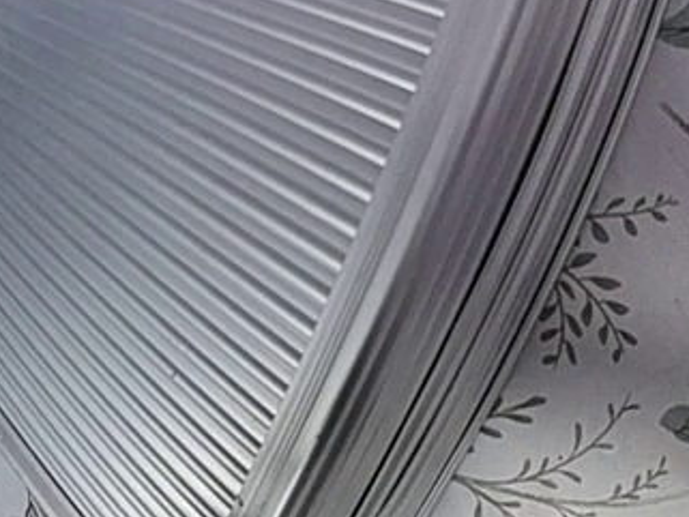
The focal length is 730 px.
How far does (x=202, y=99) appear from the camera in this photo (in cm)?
10.7

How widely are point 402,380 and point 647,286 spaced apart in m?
0.059

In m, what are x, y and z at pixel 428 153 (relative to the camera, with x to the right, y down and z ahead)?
(0.010, -0.012, 0.083)

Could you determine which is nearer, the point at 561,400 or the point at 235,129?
the point at 235,129

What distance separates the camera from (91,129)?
0.122 meters

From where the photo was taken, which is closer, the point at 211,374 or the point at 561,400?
the point at 211,374

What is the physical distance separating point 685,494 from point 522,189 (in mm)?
71

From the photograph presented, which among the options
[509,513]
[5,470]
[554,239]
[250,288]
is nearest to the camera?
[250,288]

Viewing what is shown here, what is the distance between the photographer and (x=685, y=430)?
0.407ft

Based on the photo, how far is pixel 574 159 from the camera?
11.0 centimetres

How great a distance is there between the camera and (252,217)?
0.100m

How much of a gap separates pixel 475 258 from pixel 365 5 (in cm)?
3.6

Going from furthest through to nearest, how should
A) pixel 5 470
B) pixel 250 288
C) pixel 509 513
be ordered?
1. pixel 5 470
2. pixel 509 513
3. pixel 250 288

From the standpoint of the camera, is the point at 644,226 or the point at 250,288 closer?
the point at 250,288

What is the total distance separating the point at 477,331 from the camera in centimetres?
11.1

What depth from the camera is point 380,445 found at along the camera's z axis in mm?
103

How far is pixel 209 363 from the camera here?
4.08 inches

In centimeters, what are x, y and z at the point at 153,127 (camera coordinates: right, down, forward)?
(-3.0, -2.1, 11.3)

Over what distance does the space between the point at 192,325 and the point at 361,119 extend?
4.0cm

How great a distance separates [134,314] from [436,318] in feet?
0.160

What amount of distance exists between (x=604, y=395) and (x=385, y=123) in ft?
0.249

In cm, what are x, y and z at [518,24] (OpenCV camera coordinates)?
(2.0, -2.6, 7.9)

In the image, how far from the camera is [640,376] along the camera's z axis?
0.424ft
